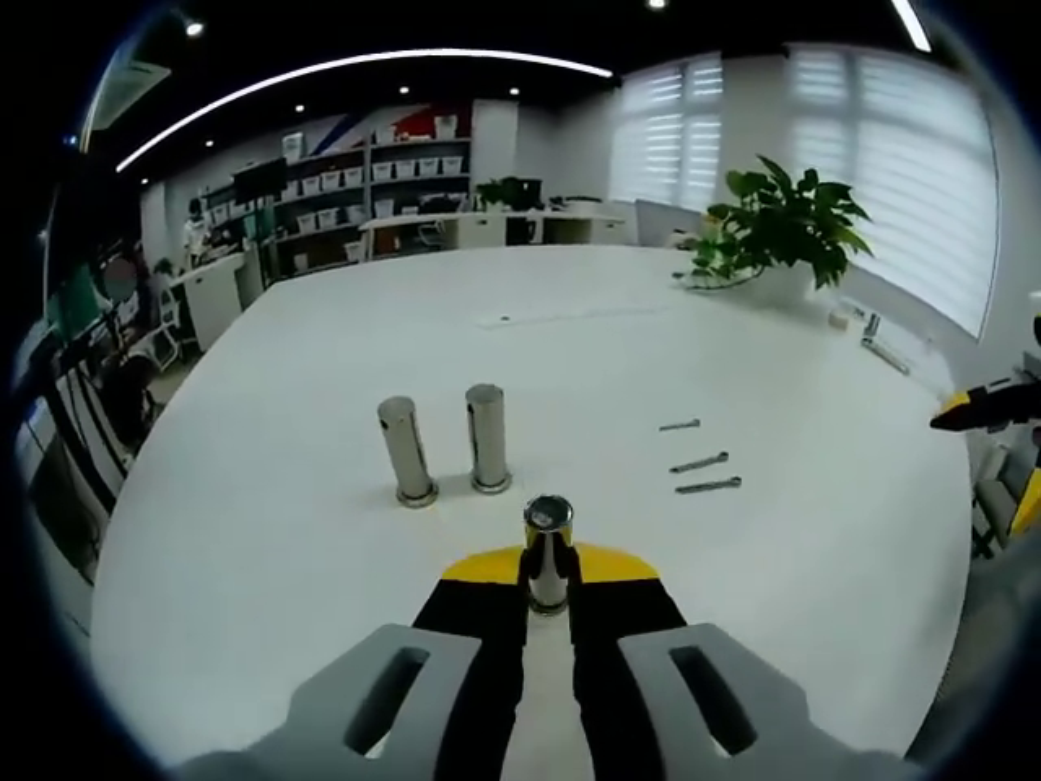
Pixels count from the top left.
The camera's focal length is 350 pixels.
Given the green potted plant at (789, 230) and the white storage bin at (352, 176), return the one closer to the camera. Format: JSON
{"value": "green potted plant"}
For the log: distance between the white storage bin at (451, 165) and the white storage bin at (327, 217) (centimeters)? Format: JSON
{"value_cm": 193.5}
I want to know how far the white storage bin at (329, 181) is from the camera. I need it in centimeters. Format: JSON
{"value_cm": 346.5}
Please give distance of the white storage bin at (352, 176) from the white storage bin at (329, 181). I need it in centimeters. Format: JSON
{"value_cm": 35.2}
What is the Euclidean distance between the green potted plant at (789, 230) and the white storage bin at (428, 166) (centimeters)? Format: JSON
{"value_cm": 495.1}
